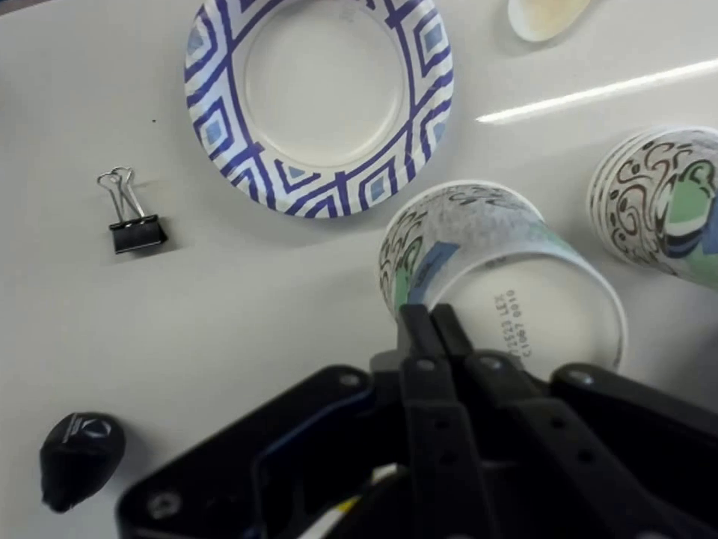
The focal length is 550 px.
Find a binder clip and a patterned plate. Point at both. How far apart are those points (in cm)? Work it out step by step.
Binder clip: at (138, 233), depth ≈ 36.3 cm
Patterned plate: at (318, 75), depth ≈ 33.6 cm
Difference across the image ≈ 15.2 cm
Depth difference = 36.3 - 33.6 = 2.7 cm
Straight-line distance = √(difference across the image² + depth difference²) = √(15.2² + 2.7²) = 15.4 cm
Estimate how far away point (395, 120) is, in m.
0.339
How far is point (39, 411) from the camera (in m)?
0.427
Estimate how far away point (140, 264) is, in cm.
38.4
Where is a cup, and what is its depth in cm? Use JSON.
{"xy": [697, 197], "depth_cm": 26.3}
